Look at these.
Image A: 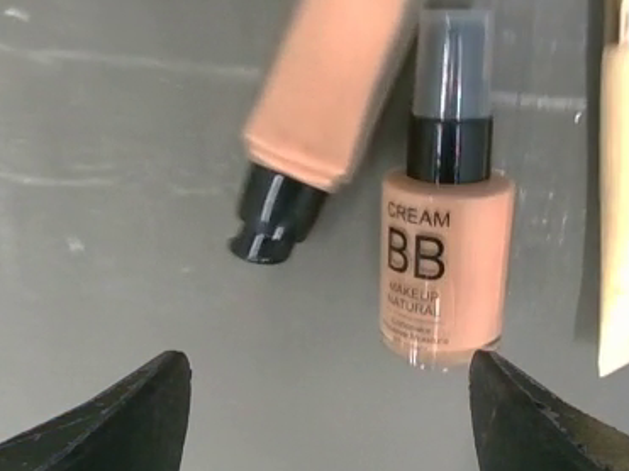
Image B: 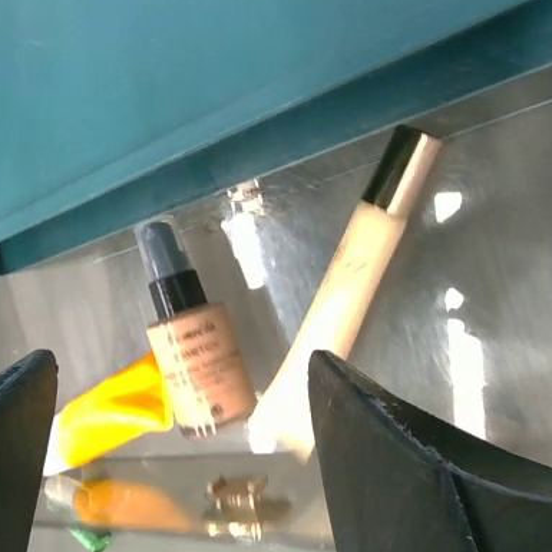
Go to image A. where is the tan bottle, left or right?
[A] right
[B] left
A

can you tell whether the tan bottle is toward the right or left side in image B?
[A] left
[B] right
A

